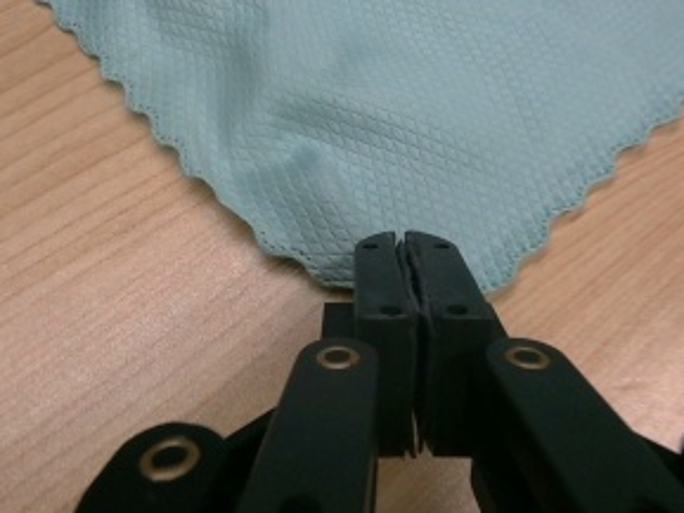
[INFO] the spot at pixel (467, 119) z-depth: 13.4 cm
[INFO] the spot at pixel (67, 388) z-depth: 10.7 cm
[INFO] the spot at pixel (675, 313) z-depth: 11.5 cm
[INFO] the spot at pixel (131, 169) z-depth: 12.8 cm
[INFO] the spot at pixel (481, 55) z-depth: 14.4 cm
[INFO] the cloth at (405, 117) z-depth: 13.3 cm
